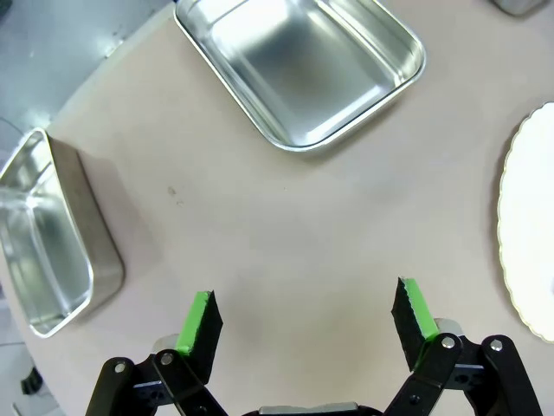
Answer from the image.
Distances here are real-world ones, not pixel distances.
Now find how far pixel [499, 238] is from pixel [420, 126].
107 millimetres
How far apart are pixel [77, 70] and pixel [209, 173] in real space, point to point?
1632 millimetres
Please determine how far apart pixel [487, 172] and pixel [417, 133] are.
67 millimetres
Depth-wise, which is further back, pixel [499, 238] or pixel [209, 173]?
Pixel [209, 173]
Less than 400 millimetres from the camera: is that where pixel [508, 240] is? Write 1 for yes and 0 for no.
1
